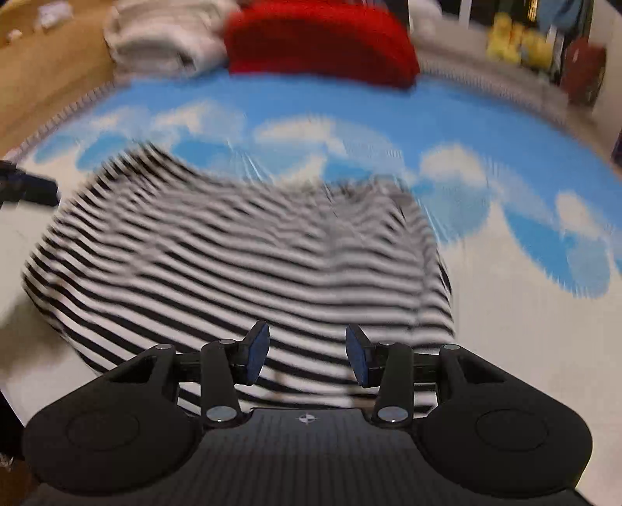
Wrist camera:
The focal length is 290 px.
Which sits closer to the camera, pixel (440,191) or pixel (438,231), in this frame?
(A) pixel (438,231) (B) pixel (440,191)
(A) pixel (438,231)
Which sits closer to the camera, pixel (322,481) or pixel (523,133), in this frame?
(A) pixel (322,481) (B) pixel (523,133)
(A) pixel (322,481)
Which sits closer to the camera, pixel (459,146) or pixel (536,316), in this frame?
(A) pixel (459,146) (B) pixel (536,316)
(B) pixel (536,316)
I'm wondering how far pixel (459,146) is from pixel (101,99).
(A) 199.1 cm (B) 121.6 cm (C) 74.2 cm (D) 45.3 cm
(B) 121.6 cm
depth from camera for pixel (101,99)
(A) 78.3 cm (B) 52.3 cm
(A) 78.3 cm
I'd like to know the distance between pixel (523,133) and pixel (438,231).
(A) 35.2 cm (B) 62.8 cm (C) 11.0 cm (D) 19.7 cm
(B) 62.8 cm
